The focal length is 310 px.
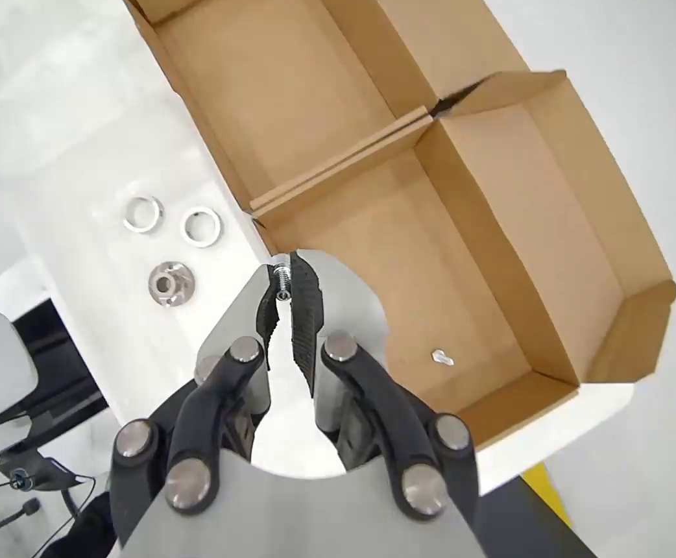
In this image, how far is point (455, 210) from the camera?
37.1cm

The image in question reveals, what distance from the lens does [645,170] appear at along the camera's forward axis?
0.660 meters

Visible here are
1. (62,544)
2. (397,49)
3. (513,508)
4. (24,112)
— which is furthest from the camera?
(513,508)

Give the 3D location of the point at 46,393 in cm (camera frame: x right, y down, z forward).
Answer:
(-69.1, 27.3, 66.4)

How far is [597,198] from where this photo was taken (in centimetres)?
42.7

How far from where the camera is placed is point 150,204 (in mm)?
360

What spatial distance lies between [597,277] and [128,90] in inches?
25.23

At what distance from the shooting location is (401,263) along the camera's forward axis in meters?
0.381

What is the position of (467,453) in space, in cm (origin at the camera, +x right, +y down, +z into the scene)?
(2.8, 3.8, 7.0)

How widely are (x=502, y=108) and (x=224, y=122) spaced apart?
348mm

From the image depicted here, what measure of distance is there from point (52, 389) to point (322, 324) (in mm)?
922

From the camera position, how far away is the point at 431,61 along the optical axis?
0.327m

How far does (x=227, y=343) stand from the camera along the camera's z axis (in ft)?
0.298

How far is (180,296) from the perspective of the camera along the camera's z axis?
36.0cm

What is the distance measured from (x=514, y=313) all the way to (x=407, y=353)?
130 mm

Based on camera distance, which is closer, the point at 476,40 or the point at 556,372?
the point at 556,372

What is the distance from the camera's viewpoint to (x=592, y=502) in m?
1.156

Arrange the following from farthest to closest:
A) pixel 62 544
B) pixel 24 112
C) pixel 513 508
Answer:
pixel 513 508 → pixel 62 544 → pixel 24 112

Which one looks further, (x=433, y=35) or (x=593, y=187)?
(x=593, y=187)

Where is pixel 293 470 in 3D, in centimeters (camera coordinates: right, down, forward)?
(-5.8, 23.7, 38.3)

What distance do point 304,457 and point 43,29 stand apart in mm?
668

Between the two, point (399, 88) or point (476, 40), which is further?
point (476, 40)

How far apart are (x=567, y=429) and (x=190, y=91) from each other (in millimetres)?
633
